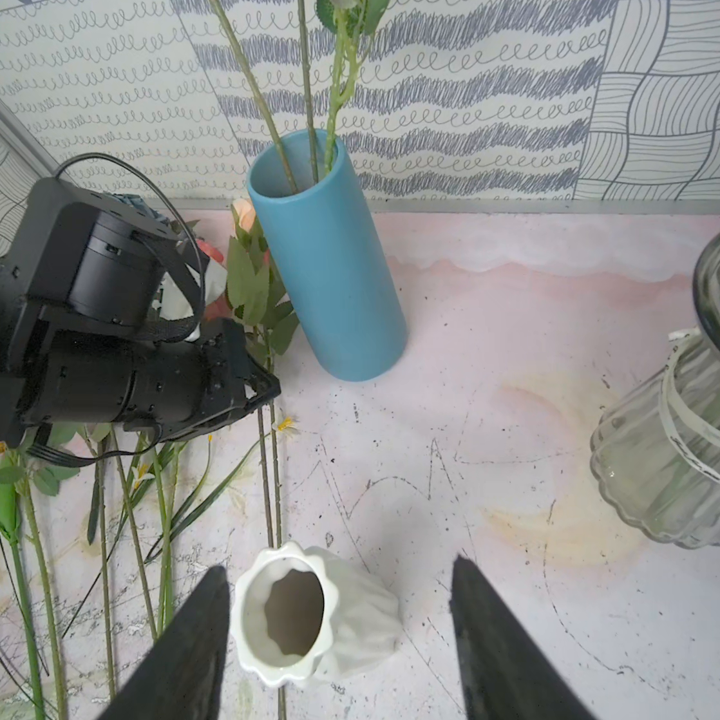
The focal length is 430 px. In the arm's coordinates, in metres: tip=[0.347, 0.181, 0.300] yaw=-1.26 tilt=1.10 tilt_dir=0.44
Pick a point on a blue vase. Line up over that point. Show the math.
Blue vase: at (321, 233)
Where the gripper would land: (433, 646)
Gap right in the picture ≈ -0.033 m
Gap up in the picture ≈ 0.209 m
Picture right, in the arm's axes = (cos(yaw), sin(yaw)) = (cos(-1.26), sin(-1.26)) = (0.306, -0.952)
Picture up, in the arm's axes = (-sin(yaw), cos(yaw)) = (0.952, 0.306)
Move = gap right · picture right + gap up · picture up = -0.033 · (0.306, -0.952) + 0.209 · (0.952, 0.306) = (0.189, 0.095) m
Goal = tip + move = (0.347, 0.181) + (0.189, 0.095) = (0.536, 0.276) m
Length of the move = √(0.189² + 0.095²) = 0.212 m
Lined up already (within 0.02 m)? 0.212 ≥ 0.02, so no
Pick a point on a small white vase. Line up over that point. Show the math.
Small white vase: at (308, 593)
Where the gripper would land: (433, 646)
Gap right in the picture ≈ -0.046 m
Gap up in the picture ≈ 0.015 m
Picture right, in the arm's axes = (cos(yaw), sin(yaw)) = (cos(-1.26), sin(-1.26)) = (0.306, -0.952)
Picture up, in the arm's axes = (-sin(yaw), cos(yaw)) = (0.952, 0.306)
Move = gap right · picture right + gap up · picture up = -0.046 · (0.306, -0.952) + 0.015 · (0.952, 0.306) = (0.000, 0.048) m
Goal = tip + move = (0.347, 0.181) + (0.000, 0.048) = (0.347, 0.229) m
Length of the move = √(0.000² + 0.048²) = 0.048 m
Lined up already (within 0.02 m)? 0.048 ≥ 0.02, so no
